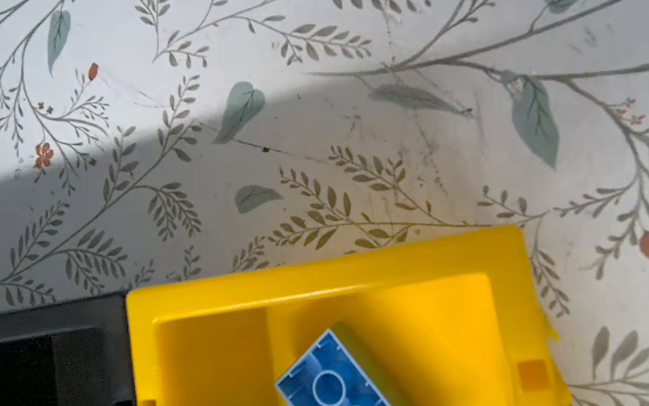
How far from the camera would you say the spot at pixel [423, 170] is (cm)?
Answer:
21.4
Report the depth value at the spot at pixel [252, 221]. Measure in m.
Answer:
0.238
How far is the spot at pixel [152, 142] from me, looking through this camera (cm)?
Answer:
25.7
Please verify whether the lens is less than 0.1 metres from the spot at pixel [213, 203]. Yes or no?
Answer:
No
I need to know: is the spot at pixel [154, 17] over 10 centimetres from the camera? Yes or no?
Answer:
Yes
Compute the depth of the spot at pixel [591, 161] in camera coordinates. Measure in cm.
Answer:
19.4
